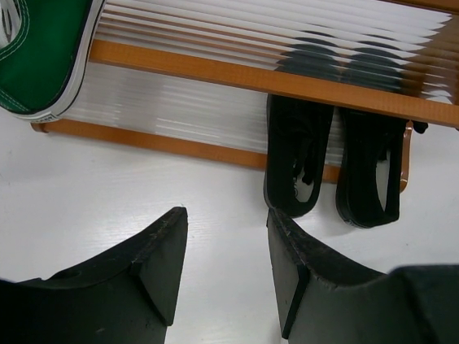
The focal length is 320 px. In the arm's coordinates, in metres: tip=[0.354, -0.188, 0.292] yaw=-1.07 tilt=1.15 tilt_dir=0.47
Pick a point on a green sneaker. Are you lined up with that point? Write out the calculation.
Green sneaker: at (33, 47)
Going straight down, the gripper lands at: (220, 244)
Error right in the picture ≈ -0.142 m
Error up in the picture ≈ 0.134 m
Picture right, in the arm's axes = (cos(yaw), sin(yaw)) = (cos(-1.07), sin(-1.07)) = (0.480, -0.877)
Picture up, in the arm's axes = (-sin(yaw), cos(yaw)) = (0.877, 0.480)
Move = error right × picture right + error up × picture up = -0.142 × (0.480, -0.877) + 0.134 × (0.877, 0.480) = (0.049, 0.189) m
New position = tip + move = (0.354, -0.188) + (0.049, 0.189) = (0.403, 0.001) m
Distance to move = √(0.049² + 0.189²) = 0.195 m
Lined up (within 0.02 m)? 0.195 ≥ 0.02, so no
